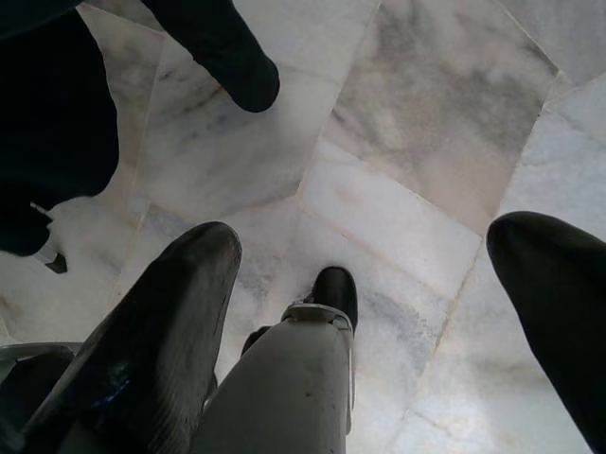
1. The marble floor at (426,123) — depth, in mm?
Around 580 millimeters.
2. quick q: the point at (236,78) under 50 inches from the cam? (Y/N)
Y
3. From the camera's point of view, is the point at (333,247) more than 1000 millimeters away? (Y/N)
N
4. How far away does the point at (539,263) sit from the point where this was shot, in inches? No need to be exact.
Looks like 3 inches.
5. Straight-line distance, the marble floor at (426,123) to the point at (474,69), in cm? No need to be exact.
That's roughly 11 centimeters.
